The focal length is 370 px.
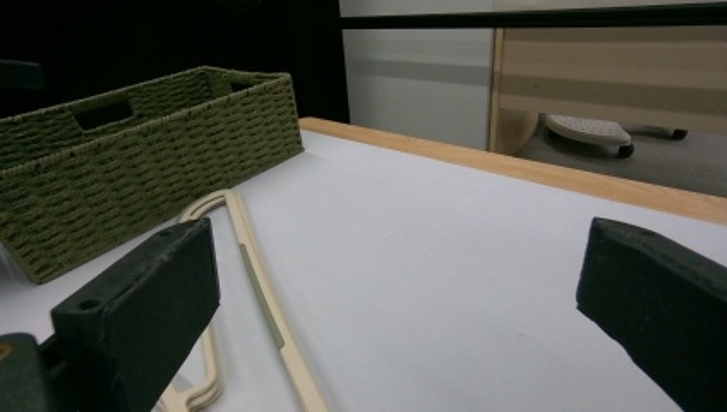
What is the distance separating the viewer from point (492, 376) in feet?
0.805

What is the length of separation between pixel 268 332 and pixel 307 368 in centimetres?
5.1

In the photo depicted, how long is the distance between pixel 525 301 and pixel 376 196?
0.710 feet

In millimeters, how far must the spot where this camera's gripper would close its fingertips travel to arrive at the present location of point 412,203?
325

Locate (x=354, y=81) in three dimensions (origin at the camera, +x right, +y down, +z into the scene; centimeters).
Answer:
(-3.8, -61.0, 180.6)

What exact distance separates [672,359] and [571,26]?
1.110 m

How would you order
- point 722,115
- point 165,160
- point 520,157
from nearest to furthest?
point 165,160 < point 722,115 < point 520,157

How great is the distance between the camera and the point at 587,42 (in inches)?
47.67

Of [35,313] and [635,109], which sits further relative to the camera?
[635,109]

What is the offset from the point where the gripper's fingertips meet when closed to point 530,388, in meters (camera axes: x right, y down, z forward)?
(0.099, 0.108, 0.124)

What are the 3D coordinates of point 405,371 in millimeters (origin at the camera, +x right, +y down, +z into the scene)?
(30, 113, 256)

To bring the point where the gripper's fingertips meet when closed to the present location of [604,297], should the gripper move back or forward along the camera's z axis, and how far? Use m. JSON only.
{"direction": "back", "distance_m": 0.027}

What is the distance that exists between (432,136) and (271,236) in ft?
4.573

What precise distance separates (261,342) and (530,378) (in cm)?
19.5

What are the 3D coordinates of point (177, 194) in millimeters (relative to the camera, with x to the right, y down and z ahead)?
(-230, -15, 462)

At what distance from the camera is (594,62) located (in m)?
1.223

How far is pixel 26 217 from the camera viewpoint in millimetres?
360

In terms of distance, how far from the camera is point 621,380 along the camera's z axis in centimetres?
23.3

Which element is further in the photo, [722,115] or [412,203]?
[722,115]

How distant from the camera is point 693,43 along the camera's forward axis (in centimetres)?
105.3

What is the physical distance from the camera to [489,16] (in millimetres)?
1049

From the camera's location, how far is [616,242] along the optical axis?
81mm

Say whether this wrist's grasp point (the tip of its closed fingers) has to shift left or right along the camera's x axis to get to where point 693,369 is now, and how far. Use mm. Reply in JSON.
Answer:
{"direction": "right", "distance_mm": 52}

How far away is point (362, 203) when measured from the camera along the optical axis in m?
0.446

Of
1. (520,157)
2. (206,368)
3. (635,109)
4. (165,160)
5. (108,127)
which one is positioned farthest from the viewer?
(520,157)

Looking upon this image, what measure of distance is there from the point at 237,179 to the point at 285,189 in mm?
77

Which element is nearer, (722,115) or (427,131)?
(722,115)
